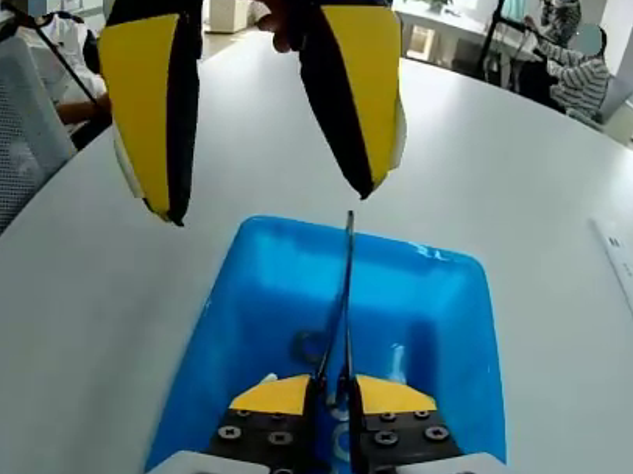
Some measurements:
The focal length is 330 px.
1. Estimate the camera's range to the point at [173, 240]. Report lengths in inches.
8.3 inches
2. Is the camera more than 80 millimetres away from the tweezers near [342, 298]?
yes
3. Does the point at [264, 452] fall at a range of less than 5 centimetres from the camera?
no
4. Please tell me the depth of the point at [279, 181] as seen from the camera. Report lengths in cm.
26.6 centimetres
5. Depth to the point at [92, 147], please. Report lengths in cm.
28.3 centimetres
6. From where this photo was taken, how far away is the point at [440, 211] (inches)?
10.3 inches
